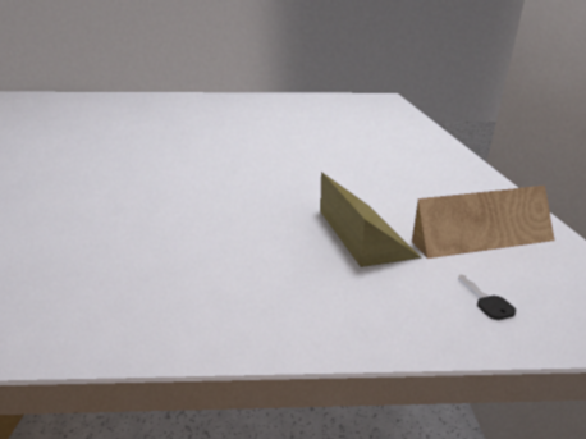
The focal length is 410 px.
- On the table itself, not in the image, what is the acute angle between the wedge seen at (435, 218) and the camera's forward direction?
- about 77 degrees
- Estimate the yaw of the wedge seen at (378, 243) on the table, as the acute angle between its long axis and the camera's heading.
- about 14 degrees
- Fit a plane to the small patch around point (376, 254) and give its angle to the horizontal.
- about 90 degrees
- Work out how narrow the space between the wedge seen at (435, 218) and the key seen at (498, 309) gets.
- about 3 cm
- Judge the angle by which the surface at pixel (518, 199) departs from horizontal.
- about 55 degrees
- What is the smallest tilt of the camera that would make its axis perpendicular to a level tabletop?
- about 64 degrees
